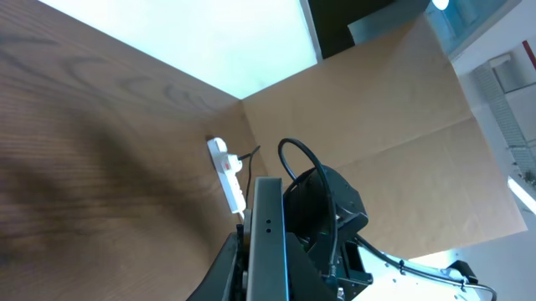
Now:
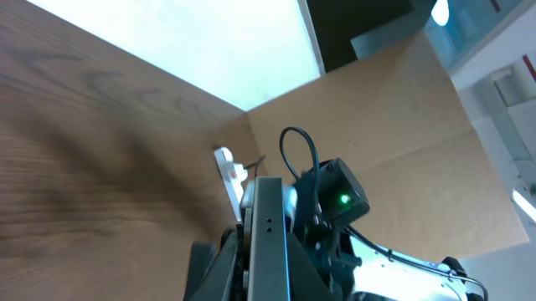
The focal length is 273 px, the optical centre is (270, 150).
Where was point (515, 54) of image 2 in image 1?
[515, 40]
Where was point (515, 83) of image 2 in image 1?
[514, 69]
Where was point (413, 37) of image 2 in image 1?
[413, 21]
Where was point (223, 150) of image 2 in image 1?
[216, 140]
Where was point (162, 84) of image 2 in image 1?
[150, 71]
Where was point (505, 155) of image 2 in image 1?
[501, 143]
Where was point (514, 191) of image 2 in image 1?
[510, 179]
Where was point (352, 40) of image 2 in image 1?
[349, 25]
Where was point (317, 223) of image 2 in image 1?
moved
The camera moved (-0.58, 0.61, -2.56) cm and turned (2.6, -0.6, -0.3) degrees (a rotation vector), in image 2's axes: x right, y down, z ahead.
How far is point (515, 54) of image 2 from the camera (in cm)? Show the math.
Same point in image 1: (515, 40)
Lens distortion: small
Without the rotation = (515, 40) rotated by (-2.6, 0.6, 0.3) degrees = (517, 54)
Disparity in x = 517 − 515 = 2 px, too small to triangulate
Estimated depth ≈ 222.5 cm
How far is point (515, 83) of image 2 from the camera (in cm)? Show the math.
Same point in image 1: (514, 69)
Lens distortion: small
Without the rotation = (514, 69) rotated by (-2.6, 0.6, 0.3) degrees = (517, 83)
Disparity in x = 517 − 515 = 2 px, too small to triangulate
Estimated depth ≈ 267.8 cm
